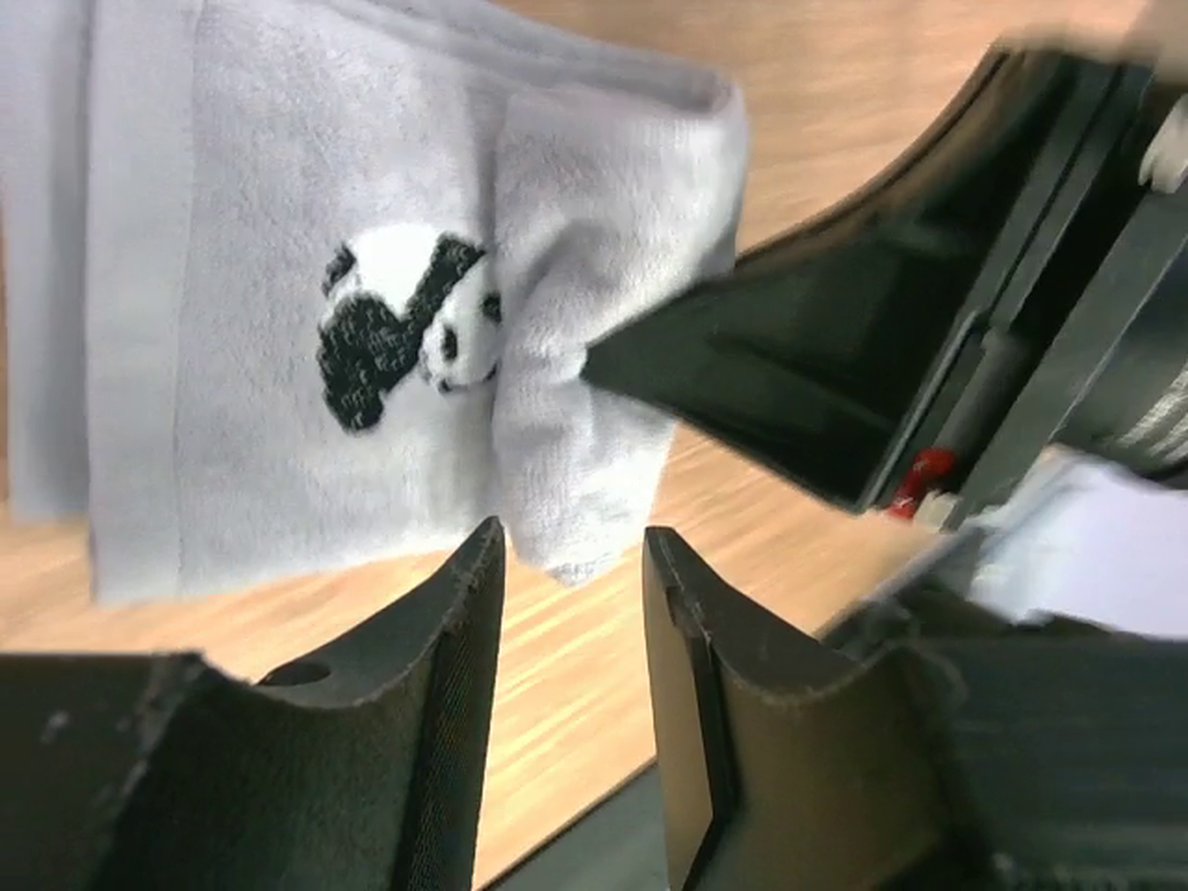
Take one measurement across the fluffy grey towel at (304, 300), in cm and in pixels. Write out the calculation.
Real size ≈ 12.3 cm
Edge pixels: (88, 300), (656, 300)
Apparent size = 656 - 88 = 568 px
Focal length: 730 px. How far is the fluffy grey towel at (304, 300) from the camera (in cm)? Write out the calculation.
Distance from the camera = focal length * real size / apparent size = 730 * 12.3 / 568 = 15.8 cm
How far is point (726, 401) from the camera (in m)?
0.183
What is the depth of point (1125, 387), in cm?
14.3
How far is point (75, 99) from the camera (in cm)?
13.9
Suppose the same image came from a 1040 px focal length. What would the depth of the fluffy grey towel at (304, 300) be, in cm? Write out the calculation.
Distance from the camera = focal length * real size / apparent size = 1040 * 12.3 / 568 = 22.5 cm
